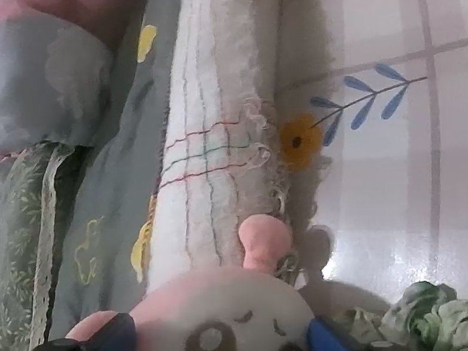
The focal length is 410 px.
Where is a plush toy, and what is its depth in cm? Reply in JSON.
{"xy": [214, 327], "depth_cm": 12.5}
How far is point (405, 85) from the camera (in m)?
0.174
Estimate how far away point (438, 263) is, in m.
0.153
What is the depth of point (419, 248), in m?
0.161
